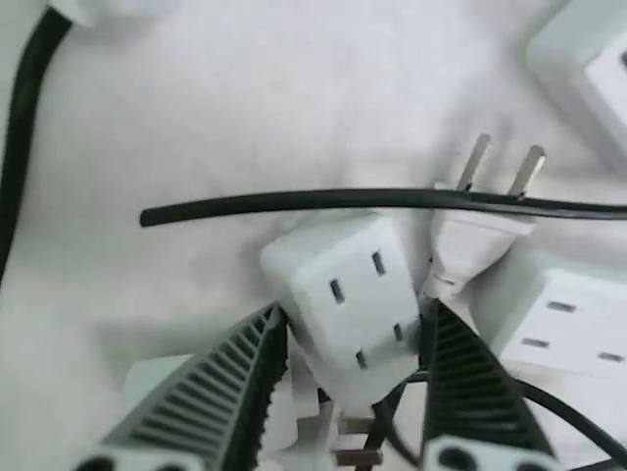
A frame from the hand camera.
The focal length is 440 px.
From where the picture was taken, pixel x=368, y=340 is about 4.6 inches away.
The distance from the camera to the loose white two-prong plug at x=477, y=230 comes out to 4.4 inches.
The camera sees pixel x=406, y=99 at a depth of 4.1 inches.
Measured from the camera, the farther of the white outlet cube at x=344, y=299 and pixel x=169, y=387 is the white outlet cube at x=344, y=299.
